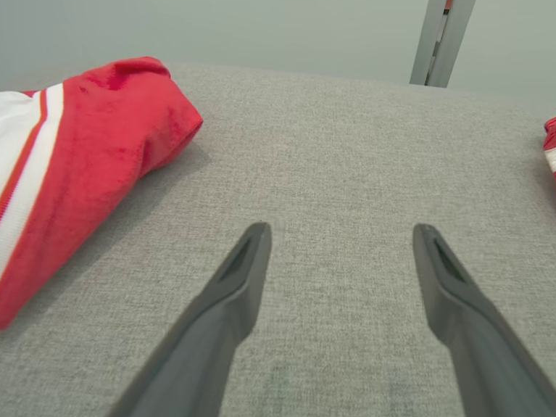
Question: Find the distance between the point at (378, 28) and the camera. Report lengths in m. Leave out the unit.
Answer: 0.609

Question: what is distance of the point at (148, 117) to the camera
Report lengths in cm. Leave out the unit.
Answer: 20.4

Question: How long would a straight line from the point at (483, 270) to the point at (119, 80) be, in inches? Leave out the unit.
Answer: 9.5

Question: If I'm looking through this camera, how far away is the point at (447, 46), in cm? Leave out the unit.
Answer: 61.6

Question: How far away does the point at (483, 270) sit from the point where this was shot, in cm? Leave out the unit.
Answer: 17.6

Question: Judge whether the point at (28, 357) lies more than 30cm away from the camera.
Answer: Nope

